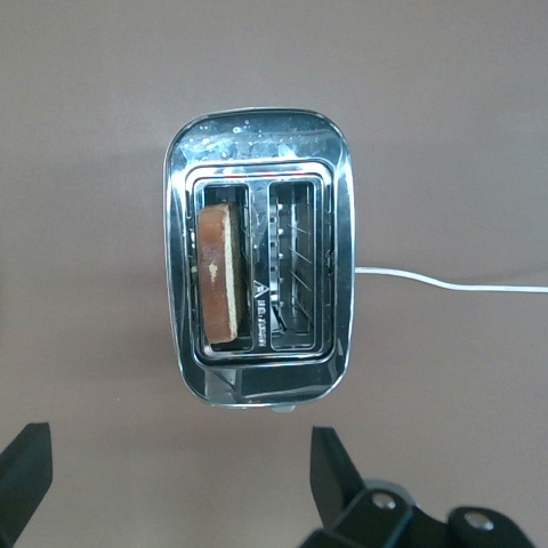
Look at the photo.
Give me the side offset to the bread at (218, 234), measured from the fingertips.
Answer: right by 0.6 in
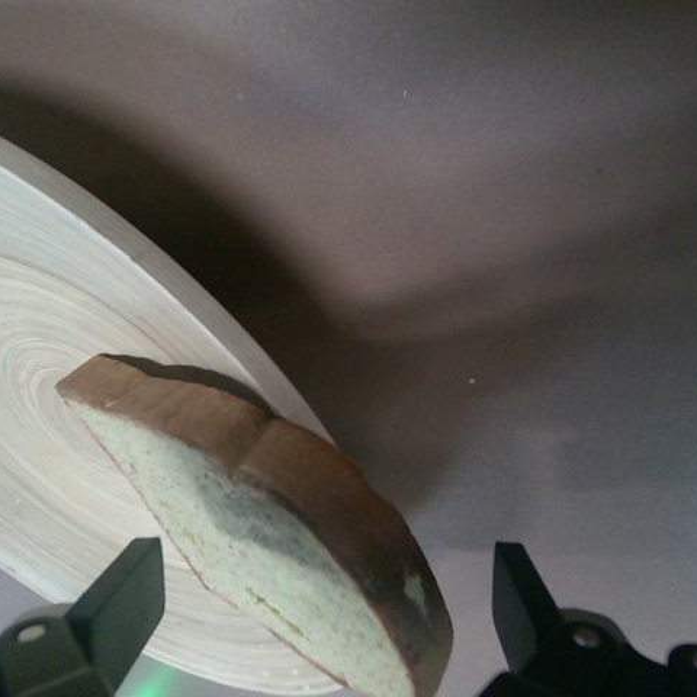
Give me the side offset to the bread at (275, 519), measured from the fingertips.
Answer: left by 0.5 in
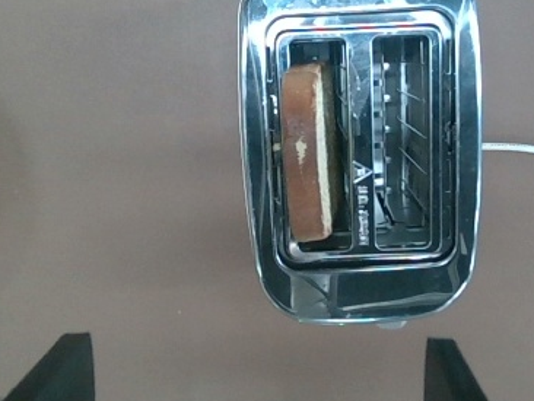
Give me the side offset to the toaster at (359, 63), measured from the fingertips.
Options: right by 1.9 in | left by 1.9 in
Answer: right by 1.9 in
